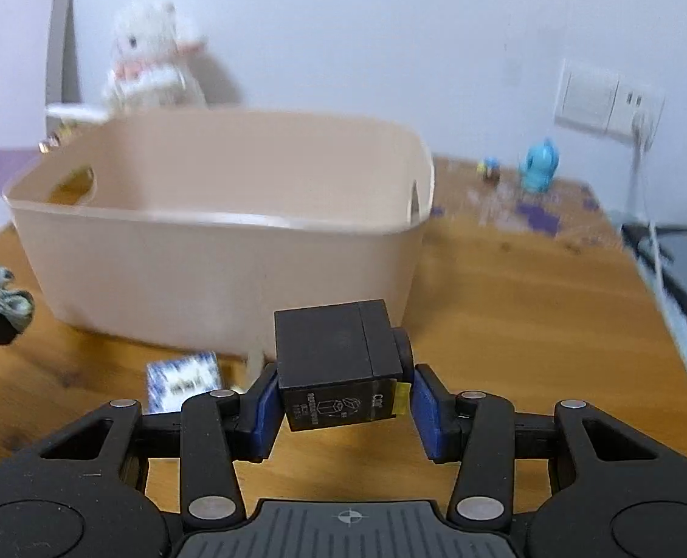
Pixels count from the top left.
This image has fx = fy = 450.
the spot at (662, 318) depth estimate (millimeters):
370
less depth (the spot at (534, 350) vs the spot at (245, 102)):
spot at (534, 350)
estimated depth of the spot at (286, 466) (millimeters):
246
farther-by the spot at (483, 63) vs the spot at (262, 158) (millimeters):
148
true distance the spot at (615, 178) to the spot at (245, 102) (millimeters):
593
